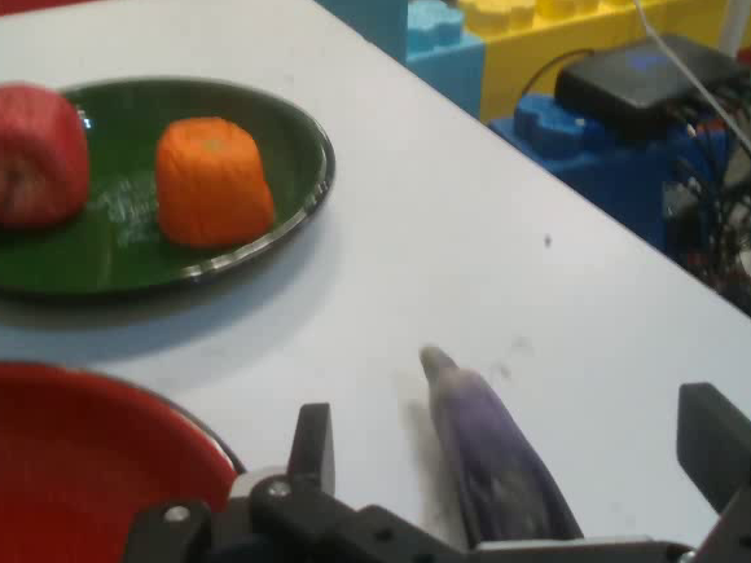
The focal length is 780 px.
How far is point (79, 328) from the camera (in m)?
0.374
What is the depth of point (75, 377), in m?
0.306
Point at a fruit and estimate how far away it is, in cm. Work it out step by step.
Location: (17, 149)
Edges: (16, 84), (16, 228)
Apparent span = 228 − 84 = 144 px
True span ≈ 7.7 cm
Depth = focal length × true span / apparent span = 780 × 7.7 / 144 = 41.7 cm
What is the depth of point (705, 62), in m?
1.038
